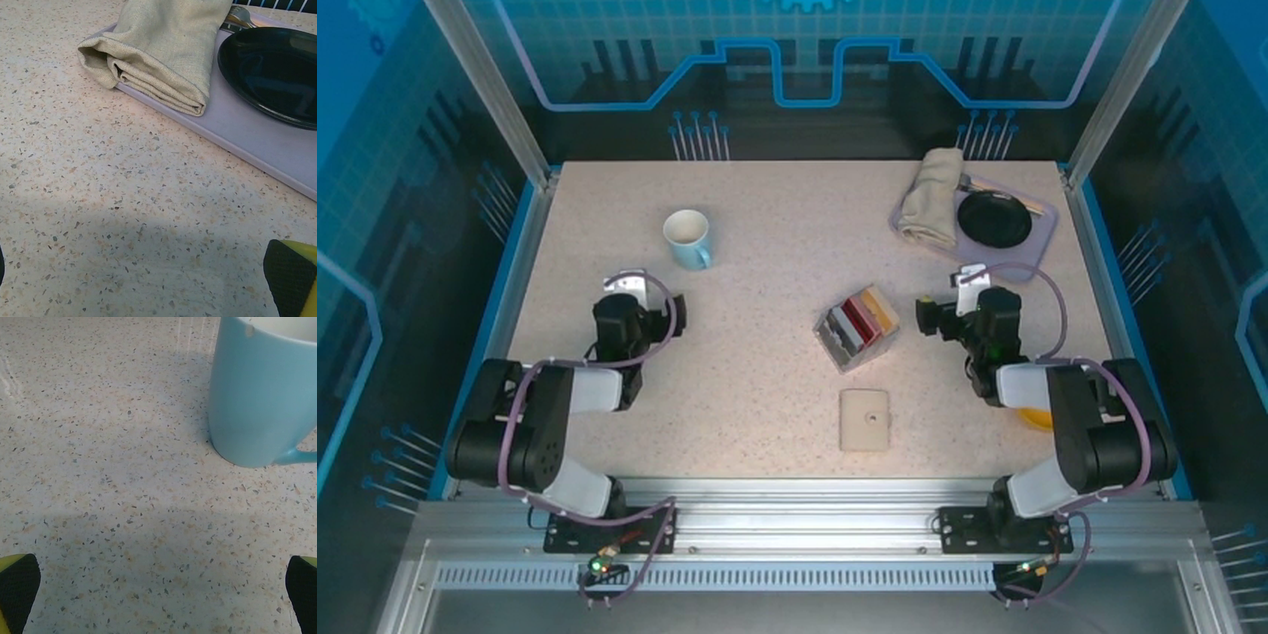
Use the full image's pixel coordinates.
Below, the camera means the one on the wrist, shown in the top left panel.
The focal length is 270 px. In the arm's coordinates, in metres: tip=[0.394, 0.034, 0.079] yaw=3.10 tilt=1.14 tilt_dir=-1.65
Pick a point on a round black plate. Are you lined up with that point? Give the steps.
Round black plate: at (290, 73)
Spot straight below the gripper: (125, 298)
Error right in the picture ≈ 0.162 m
Error up in the picture ≈ 0.196 m
Picture right, in the arm's axes = (cos(yaw), sin(yaw)) = (cos(3.10), sin(3.10)) = (-0.999, 0.042)
Picture up, in the arm's axes = (-sin(yaw), cos(yaw)) = (-0.042, -0.999)
Move = error right · picture right + error up · picture up = 0.162 · (-0.999, 0.042) + 0.196 · (-0.042, -0.999) = (-0.170, -0.189) m
Target = tip + move = (0.394, 0.034) + (-0.170, -0.189) = (0.224, -0.155) m
Distance to move = √((-0.170)² + (-0.189)²) = 0.254 m
Lined up (within 0.02 m)? 0.254 ≥ 0.02, so no
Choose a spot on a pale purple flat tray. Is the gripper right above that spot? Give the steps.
Pale purple flat tray: at (280, 149)
Spot straight below the gripper: (125, 298)
Error right in the picture ≈ 0.122 m
Error up in the picture ≈ 0.104 m
Picture right, in the arm's axes = (cos(yaw), sin(yaw)) = (cos(3.10), sin(3.10)) = (-0.999, 0.042)
Picture up, in the arm's axes = (-sin(yaw), cos(yaw)) = (-0.042, -0.999)
Move = error right · picture right + error up · picture up = 0.122 · (-0.999, 0.042) + 0.104 · (-0.042, -0.999) = (-0.126, -0.099) m
Target = tip + move = (0.394, 0.034) + (-0.126, -0.099) = (0.268, -0.065) m
Distance to move = √((-0.126)² + (-0.099)²) = 0.160 m
Lined up (within 0.02 m)? 0.160 ≥ 0.02, so no
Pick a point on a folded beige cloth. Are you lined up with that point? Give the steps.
Folded beige cloth: at (164, 45)
Spot straight below the gripper: (125, 298)
Error right in the picture ≈ 0.036 m
Error up in the picture ≈ 0.220 m
Picture right, in the arm's axes = (cos(yaw), sin(yaw)) = (cos(3.10), sin(3.10)) = (-0.999, 0.042)
Picture up, in the arm's axes = (-sin(yaw), cos(yaw)) = (-0.042, -0.999)
Move = error right · picture right + error up · picture up = 0.036 · (-0.999, 0.042) + 0.220 · (-0.042, -0.999) = (-0.045, -0.218) m
Target = tip + move = (0.394, 0.034) + (-0.045, -0.218) = (0.349, -0.184) m
Distance to move = √((-0.045)² + (-0.218)²) = 0.223 m
Lined up (within 0.02 m)? 0.223 ≥ 0.02, so no
